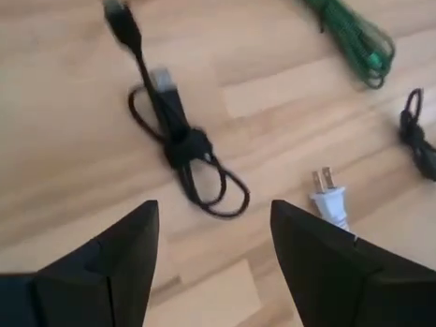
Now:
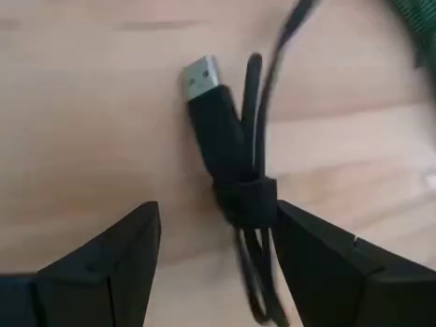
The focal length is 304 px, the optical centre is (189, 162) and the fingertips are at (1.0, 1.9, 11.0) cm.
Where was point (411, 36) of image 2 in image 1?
[312, 10]
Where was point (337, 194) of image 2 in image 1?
[279, 124]
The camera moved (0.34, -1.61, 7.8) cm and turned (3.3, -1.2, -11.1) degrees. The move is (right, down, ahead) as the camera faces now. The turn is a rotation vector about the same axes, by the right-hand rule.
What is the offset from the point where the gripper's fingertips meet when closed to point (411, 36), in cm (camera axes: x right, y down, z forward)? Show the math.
In image 1: (312, 10)
Lens distortion: small
With the camera's turn undone = (312, 10) rotated by (-3.3, 1.2, 11.1) degrees = (341, 56)
Parallax in x = 341 - 411 = -70 px
Pixels from centre = 341 - 189 = 152 px
Depth = (focal length × move right - pixels from centre × move ahead) / parallax = (304 × 0.34 - 152 × 7.8) / (-70) = (103.36 - 1185.6) / (-70) = -1082.24 / (-70) = 15.5 cm
Right of the camera ≈ 11.4 cm
Down from the camera ≈ -6.6 cm
Offset = (right, down, depth) - fingertips = (11.4, -6.6, 15.5) - (1.0, 1.9, 11.0) = (10.4, -8.5, 4.5) cm
Between the fingers? no
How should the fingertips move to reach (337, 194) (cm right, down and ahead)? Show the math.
In image 1: (279, 124)
Lens distortion: small
With the camera's turn undone = (279, 124) rotated by (-3.3, 1.2, 11.1) degrees = (290, 160)
Parallax in x = 290 - 337 = -47 px
Pixels from centre = 290 - 189 = 101 px
Depth = (focal length × move right - pixels from centre × move ahead) / parallax = (304 × 0.34 - 101 × 7.8) / (-47) = (103.36 - 787.8) / (-47) = -684.44 / (-47) = 14.6 cm
Right of the camera = (x - centre x) × depth / focal length = (337 - 189) × 14.6 / 304 = 7.1 cm
Down from the camera = (y - centre y) × depth / focal length = (194 - 162) × 14.6 / 304 = 1.5 cm
Offset = (right, down, depth) - fingertips = (7.1, 1.5, 14.6) - (1.0, 1.9, 11.0) = (6.1, -0.4, 3.6) cm
Between the fingers? no
